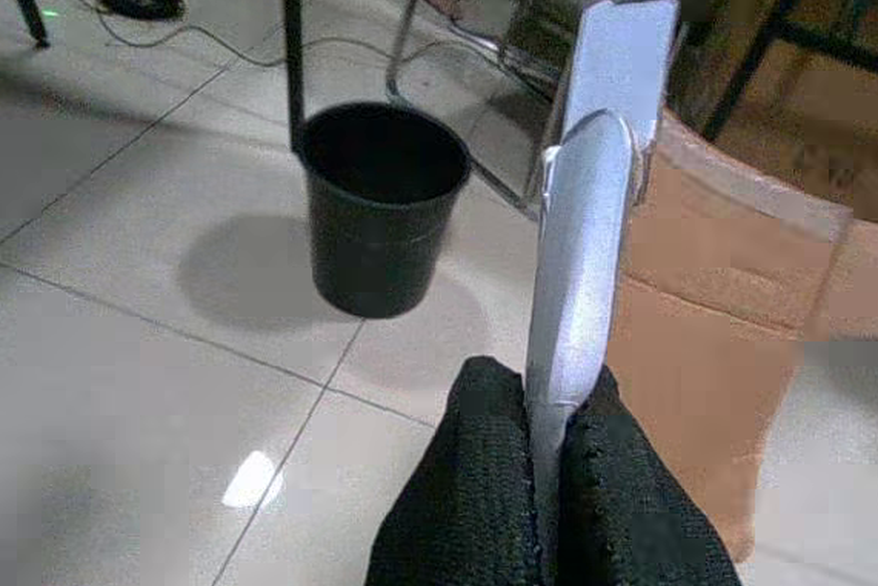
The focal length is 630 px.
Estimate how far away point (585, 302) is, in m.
0.08
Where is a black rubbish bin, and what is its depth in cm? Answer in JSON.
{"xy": [386, 242], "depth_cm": 86.8}
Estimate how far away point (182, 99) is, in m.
1.24
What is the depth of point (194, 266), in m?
0.99
